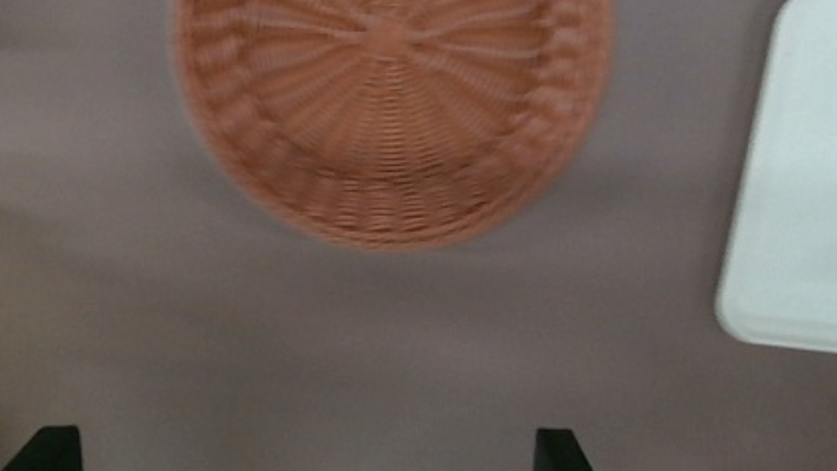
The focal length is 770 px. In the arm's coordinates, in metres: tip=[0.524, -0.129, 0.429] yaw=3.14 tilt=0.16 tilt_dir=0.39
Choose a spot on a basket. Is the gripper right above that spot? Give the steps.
Basket: at (394, 26)
Going straight down, the gripper lands at: (433, 138)
Gap right in the image ~ -0.028 m
Gap up in the image ~ 0.081 m
Image right, in the arm's axes = (cos(yaw), sin(yaw)) = (cos(3.14), sin(3.14)) = (-1.000, 0.002)
Image up, in the arm's axes = (-sin(yaw), cos(yaw)) = (-0.002, -1.000)
Move = gap right * image right + gap up * image up = -0.028 * (-1.000, 0.002) + 0.081 * (-0.002, -1.000) = (0.028, -0.081) m
New position = tip + move = (0.524, -0.129) + (0.028, -0.081) = (0.552, -0.210) m
Distance to move = sqrt(0.028**2 + (-0.081)**2) = 0.086 m
Lined up (within 0.02 m)? 0.086 >= 0.02, so no
